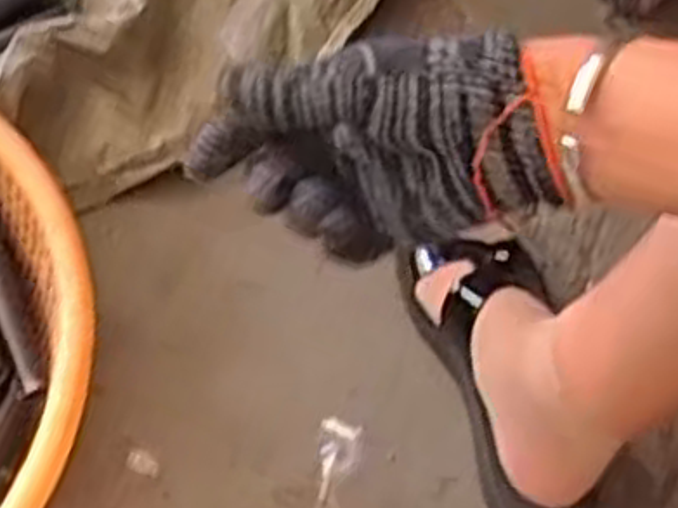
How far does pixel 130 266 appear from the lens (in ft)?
2.641

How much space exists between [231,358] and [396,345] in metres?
0.111

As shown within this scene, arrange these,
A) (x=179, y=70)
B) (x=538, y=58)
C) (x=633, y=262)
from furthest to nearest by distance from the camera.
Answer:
(x=179, y=70), (x=633, y=262), (x=538, y=58)

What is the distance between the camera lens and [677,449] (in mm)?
771

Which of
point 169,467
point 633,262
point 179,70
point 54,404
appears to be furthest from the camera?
point 179,70

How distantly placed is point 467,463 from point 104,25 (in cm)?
39.2

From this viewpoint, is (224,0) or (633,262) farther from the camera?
(224,0)

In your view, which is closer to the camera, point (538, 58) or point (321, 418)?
point (538, 58)

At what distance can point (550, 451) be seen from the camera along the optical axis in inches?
26.32

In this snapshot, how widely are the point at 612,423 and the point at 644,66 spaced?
0.272 m

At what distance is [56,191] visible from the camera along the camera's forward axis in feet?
2.295

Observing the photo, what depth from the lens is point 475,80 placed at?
1.452 feet

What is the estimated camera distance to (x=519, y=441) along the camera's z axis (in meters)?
0.685

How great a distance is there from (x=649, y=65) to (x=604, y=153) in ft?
0.113

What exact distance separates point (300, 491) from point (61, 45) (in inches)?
13.65

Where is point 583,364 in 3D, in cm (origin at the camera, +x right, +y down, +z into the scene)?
(12.4, 5.6, 61.3)

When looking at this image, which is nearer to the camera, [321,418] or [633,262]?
[633,262]

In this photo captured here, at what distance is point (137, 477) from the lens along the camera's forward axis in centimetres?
75.4

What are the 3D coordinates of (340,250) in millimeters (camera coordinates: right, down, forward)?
(1, -1, 497)

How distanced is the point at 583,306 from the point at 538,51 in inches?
7.65

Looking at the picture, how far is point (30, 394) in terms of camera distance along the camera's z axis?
2.297 ft

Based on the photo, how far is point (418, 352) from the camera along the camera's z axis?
796mm

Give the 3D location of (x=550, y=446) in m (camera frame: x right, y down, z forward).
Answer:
(0.116, 0.106, 0.665)
